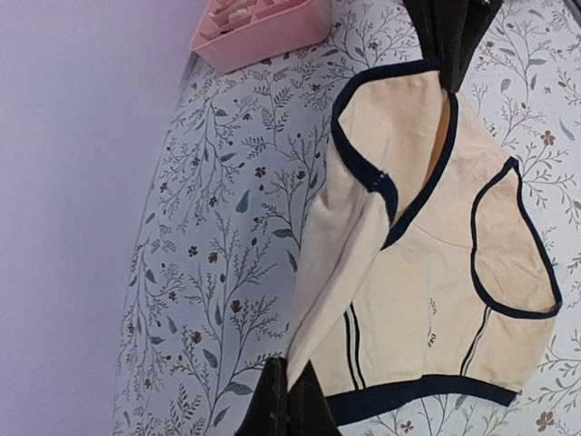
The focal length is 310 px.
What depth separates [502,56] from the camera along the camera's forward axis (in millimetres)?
289

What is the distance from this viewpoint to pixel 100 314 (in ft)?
1.330

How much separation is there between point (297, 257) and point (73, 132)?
14.66 inches

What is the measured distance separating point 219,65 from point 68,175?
307 millimetres

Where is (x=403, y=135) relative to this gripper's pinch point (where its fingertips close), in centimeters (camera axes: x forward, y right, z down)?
(7.1, 6.6, -9.6)

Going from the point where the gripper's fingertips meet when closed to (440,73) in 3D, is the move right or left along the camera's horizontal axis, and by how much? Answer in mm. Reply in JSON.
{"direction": "right", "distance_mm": 88}

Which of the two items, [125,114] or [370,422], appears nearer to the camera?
[370,422]

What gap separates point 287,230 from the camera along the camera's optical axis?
0.352m

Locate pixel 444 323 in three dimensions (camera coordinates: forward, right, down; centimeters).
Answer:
(23.5, 13.7, 9.6)

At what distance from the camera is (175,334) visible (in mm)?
378

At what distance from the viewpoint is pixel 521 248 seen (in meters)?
0.229

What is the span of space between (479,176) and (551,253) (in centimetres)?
10.3

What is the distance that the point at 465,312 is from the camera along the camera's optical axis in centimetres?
23.4

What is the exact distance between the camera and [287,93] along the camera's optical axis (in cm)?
42.7

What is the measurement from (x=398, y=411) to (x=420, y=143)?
23.4 centimetres

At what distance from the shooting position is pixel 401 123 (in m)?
0.164

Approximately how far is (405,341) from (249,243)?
214mm

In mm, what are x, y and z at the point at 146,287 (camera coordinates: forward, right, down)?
(432, -216, 113)

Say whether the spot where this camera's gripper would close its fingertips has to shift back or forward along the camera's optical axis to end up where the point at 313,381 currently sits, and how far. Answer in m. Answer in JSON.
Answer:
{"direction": "back", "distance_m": 0.018}

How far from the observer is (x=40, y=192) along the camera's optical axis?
330 millimetres

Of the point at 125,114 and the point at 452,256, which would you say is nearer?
the point at 452,256

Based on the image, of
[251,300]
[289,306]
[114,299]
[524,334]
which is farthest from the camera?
[114,299]

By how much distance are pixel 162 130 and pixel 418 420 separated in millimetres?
582

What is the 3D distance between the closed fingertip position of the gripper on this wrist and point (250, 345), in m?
0.253

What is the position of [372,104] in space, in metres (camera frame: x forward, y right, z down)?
(0.160, 0.047, -0.060)

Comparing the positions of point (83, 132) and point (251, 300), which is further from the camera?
point (83, 132)

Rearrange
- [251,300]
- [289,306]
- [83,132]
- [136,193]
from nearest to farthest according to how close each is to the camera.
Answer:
[289,306] → [251,300] → [83,132] → [136,193]
